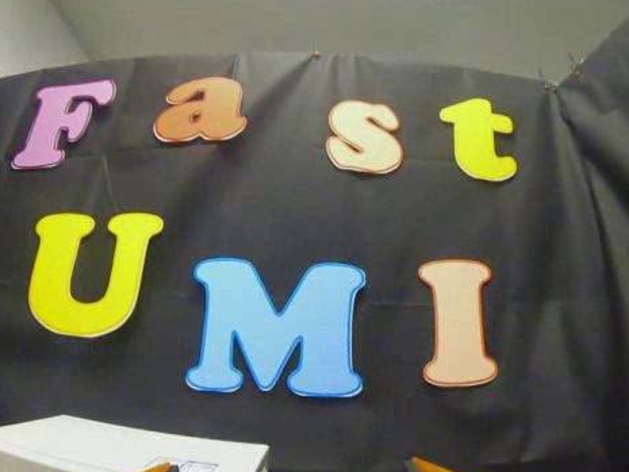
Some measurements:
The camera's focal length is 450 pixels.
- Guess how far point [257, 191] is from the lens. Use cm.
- 91.7 centimetres
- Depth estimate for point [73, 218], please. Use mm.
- 871 millimetres
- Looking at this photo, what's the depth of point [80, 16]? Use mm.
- 2043 millimetres
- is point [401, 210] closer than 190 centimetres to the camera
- yes
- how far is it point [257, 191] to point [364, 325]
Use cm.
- 38.9 centimetres
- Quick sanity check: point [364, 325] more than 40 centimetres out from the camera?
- yes
